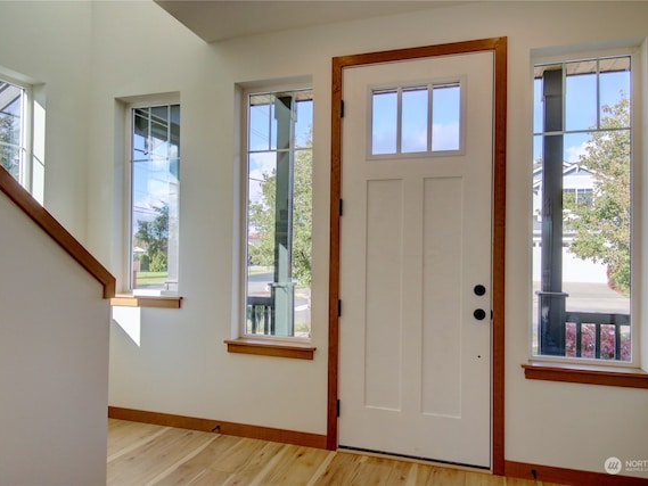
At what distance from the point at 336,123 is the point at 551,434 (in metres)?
2.15

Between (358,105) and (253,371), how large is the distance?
6.03 feet

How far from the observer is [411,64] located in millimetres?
2560

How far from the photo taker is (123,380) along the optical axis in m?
3.12

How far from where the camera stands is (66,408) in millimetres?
1671

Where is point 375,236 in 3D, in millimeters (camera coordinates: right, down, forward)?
(313, -42, 2625)

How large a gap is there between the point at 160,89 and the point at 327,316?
200 centimetres

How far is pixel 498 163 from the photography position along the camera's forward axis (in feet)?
7.90

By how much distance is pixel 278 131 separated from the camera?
2.94 meters

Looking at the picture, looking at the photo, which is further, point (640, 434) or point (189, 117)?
point (189, 117)

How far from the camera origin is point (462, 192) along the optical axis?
2475 mm

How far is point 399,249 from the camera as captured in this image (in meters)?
2.58

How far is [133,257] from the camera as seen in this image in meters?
3.29

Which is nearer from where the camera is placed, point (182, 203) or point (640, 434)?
point (640, 434)

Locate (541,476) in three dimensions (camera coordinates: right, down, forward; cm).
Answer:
(118, 126, 232)

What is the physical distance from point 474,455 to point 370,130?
1.99 meters

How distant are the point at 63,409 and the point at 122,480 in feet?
2.91

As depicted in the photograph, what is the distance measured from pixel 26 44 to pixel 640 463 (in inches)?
172

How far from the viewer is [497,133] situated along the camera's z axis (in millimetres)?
2413

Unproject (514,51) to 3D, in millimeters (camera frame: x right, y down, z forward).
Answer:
(1064, -1070, 2405)
